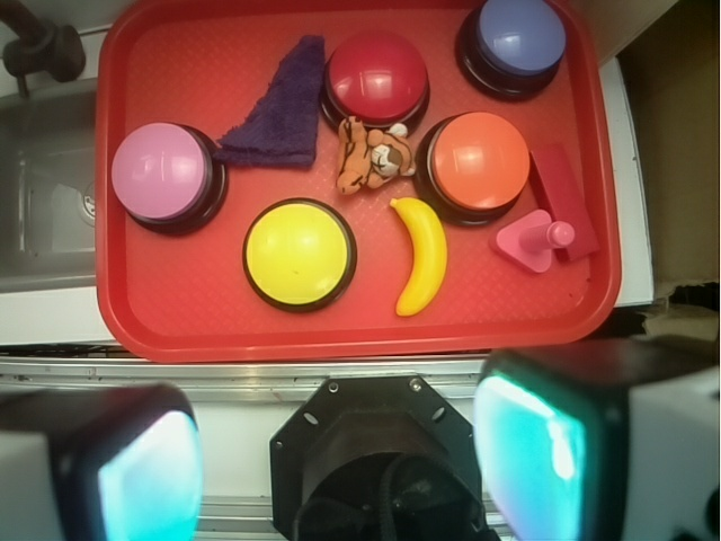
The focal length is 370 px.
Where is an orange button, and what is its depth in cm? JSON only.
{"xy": [481, 161], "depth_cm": 25.9}
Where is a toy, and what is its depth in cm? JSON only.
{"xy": [370, 157], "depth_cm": 26.6}
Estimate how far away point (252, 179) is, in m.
0.290
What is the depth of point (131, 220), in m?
0.288
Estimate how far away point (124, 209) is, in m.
0.287
